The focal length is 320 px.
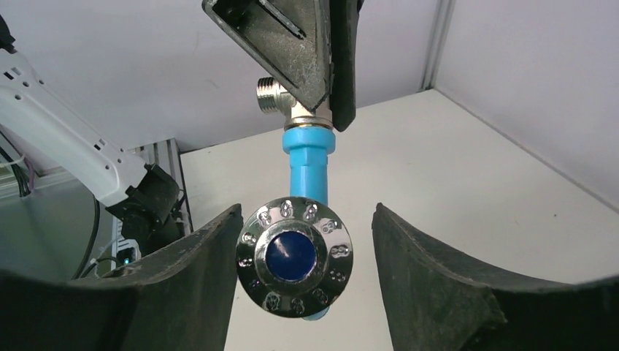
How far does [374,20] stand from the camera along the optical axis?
2.511ft

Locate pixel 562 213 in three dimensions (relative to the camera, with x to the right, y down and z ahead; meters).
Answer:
(0.450, 0.067, 0.559)

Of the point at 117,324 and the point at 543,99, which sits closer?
the point at 117,324

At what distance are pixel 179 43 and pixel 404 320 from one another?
2.251 feet

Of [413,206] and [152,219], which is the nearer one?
[152,219]

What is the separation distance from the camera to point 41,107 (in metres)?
0.339

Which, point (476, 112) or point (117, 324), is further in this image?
point (476, 112)

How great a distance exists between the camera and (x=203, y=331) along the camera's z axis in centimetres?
9.2

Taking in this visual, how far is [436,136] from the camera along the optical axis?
0.736 m

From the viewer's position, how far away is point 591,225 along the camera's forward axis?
538mm

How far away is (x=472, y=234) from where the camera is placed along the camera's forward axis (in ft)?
1.738

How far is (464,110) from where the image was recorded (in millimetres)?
821

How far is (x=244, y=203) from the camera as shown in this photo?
1.957ft

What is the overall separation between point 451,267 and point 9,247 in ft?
2.364

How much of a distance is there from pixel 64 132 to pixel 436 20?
2.784 feet

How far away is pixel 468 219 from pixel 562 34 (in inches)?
15.63

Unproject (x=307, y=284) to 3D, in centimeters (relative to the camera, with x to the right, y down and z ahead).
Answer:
(-0.1, 3.3, 9.7)

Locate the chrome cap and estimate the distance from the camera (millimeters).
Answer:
(294, 254), 97 millimeters
